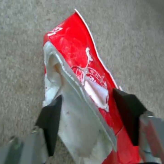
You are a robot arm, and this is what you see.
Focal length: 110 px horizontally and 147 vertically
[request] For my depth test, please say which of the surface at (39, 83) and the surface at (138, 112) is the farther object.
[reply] surface at (39, 83)
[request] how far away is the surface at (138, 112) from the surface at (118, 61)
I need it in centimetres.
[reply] 9.6
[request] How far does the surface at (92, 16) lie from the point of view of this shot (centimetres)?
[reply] 16.5
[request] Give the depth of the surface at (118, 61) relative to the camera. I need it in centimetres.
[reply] 16.6
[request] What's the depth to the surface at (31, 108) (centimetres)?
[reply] 11.2
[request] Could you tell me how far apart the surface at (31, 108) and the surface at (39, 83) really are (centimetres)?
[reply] 2.1
